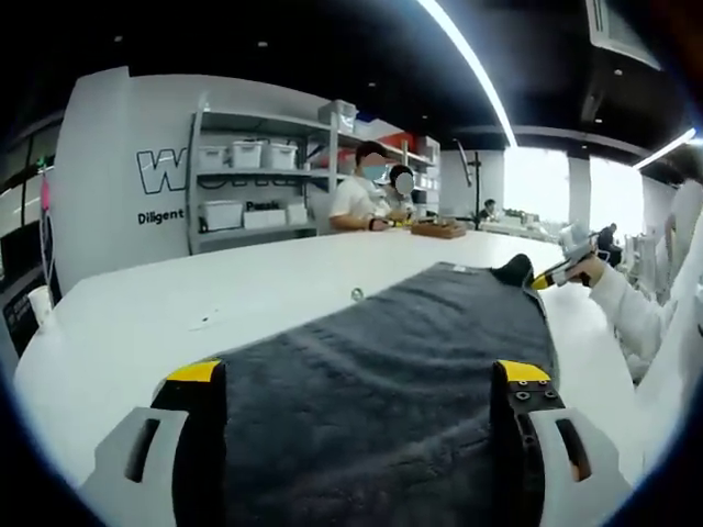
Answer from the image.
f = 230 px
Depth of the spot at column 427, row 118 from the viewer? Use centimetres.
379.7 centimetres
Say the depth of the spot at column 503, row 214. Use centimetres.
307.1 centimetres
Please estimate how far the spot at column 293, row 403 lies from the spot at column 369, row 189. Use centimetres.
152.2 centimetres
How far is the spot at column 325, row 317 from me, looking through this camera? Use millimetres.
338 millimetres
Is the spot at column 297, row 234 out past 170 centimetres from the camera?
yes
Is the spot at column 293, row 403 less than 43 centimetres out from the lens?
yes
